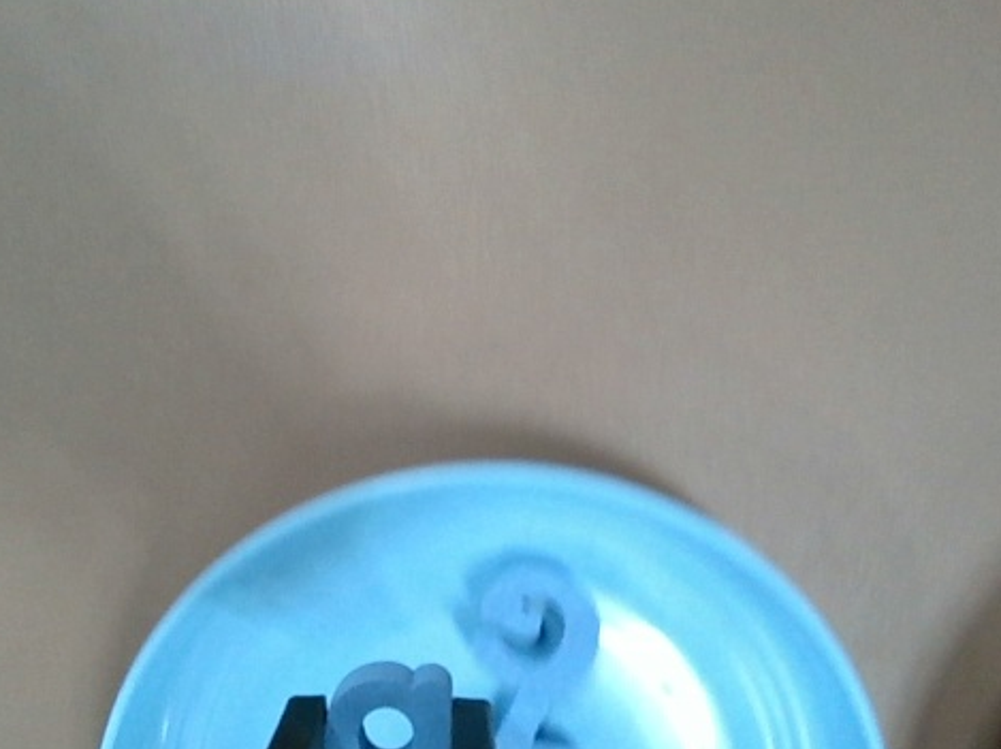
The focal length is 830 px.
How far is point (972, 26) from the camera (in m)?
0.193
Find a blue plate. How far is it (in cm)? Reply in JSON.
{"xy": [720, 715], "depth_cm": 21.7}
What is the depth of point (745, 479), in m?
0.212
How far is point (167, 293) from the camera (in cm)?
20.7
